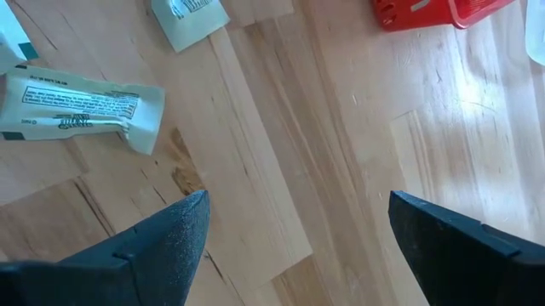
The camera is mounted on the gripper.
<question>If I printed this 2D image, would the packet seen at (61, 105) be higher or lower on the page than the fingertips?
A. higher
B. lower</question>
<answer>A</answer>
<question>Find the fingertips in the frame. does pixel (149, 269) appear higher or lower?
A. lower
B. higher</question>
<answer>A</answer>
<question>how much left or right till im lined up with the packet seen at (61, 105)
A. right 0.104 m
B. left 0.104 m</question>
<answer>B</answer>
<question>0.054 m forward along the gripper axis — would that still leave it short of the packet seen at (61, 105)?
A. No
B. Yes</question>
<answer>A</answer>
